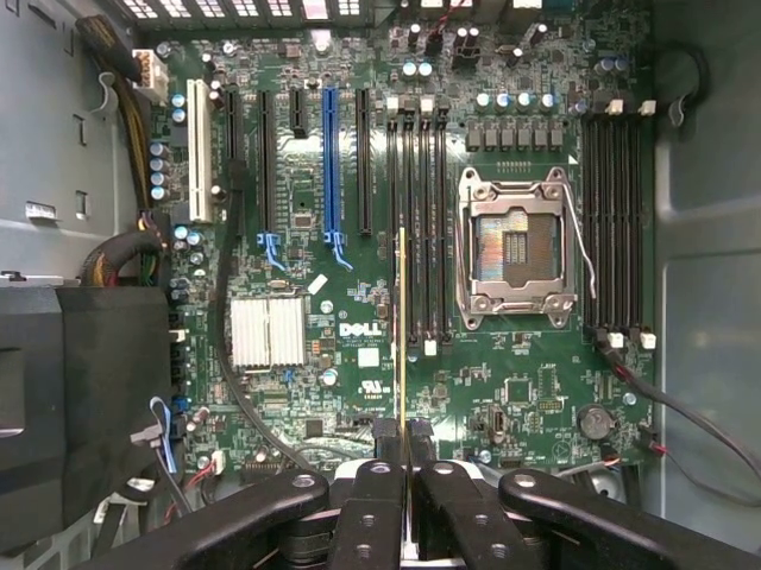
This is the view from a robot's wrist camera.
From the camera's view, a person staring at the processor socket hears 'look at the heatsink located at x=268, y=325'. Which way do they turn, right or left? left
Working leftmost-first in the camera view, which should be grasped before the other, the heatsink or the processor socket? the heatsink
